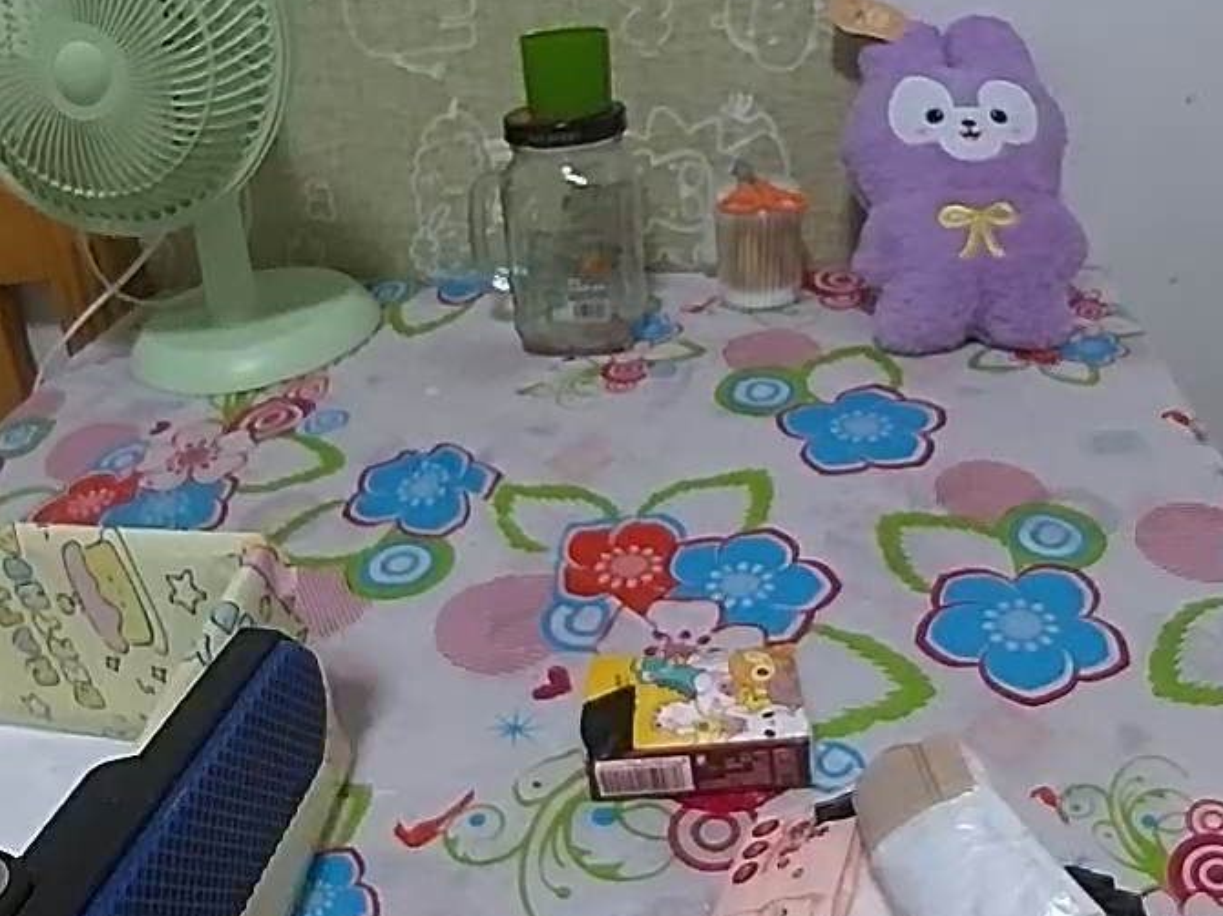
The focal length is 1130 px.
<question>If a robot correctly reported which side of the barcode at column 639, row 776 the purple plush is on, what did it report, right or left?</question>
<answer>Right.</answer>
<question>After a horizontal flip of the picture, which one should I tell a viewer is the leftmost, the purple plush or the barcode?</question>
<answer>The purple plush.</answer>
